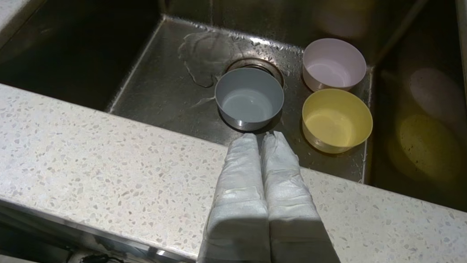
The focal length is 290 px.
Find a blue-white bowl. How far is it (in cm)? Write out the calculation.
Location: (249, 98)
Edges: (222, 117), (274, 77)
Size in the image = √((274 − 222)² + (117 − 77)²) = 66 px
Actual size ≈ 10.6 cm
Depth = focal length × actual size ÷ size in the image = 290 × 10.6 ÷ 66 = 46.6 cm
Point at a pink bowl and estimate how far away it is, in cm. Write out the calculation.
Location: (334, 63)
Edges: (302, 64), (365, 63)
Size in the image = √((365 − 302)² + (64 − 63)²) = 63 px
Actual size ≈ 9.9 cm
Depth = focal length × actual size ÷ size in the image = 290 × 9.9 ÷ 63 = 45.6 cm
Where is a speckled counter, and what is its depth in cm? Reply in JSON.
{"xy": [76, 152], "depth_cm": 23.7}
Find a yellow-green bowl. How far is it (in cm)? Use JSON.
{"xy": [336, 119], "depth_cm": 43.1}
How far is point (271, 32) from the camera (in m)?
0.507
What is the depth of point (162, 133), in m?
0.251
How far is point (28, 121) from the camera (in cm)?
24.8
